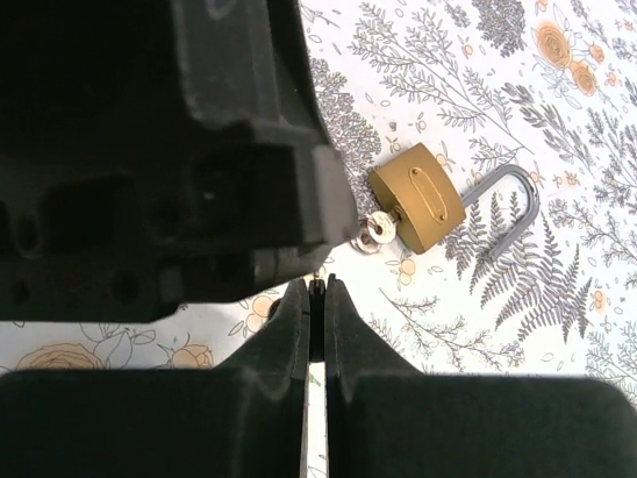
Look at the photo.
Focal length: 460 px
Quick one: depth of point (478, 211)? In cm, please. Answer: 31
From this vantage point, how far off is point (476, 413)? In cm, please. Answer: 3
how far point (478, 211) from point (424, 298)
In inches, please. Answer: 3
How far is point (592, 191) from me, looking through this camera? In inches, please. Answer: 14
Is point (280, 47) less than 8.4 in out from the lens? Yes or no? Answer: Yes
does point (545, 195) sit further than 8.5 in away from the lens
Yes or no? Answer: Yes
